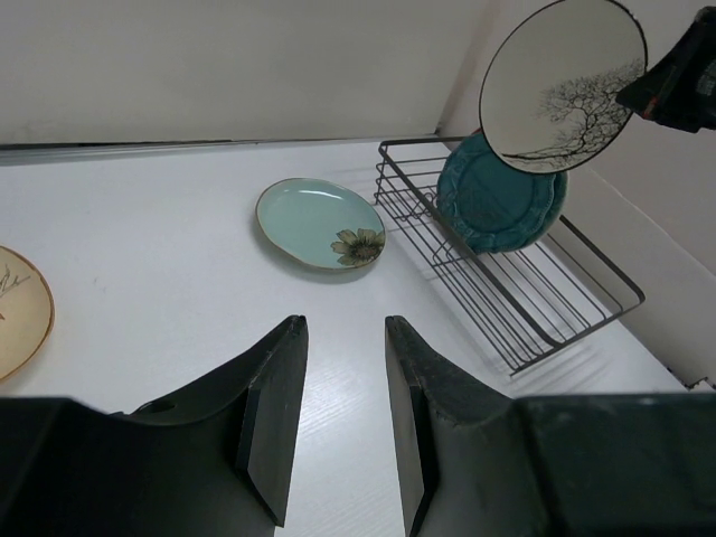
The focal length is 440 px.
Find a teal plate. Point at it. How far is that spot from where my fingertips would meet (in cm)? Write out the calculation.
Where the fingertips would meet: at (344, 322), depth ≈ 14.9 cm
Teal plate: at (314, 218), depth ≈ 68.1 cm
Ahead = object depth - fingertip depth = 68.1 - 14.9 = 53.2 cm
Right of the fingertips ≈ -6.6 cm
Down from the fingertips ≈ -10.4 cm
Distance = √(ahead² + right² + down²) = √(53.2² + (-6.6)² + (-10.4)²) = 54.6 cm
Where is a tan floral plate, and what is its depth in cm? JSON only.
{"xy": [26, 297], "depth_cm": 43.7}
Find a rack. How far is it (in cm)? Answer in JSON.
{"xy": [535, 299], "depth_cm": 73.8}
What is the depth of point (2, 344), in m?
0.40
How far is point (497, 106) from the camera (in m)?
0.59
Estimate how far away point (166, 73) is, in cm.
62.5
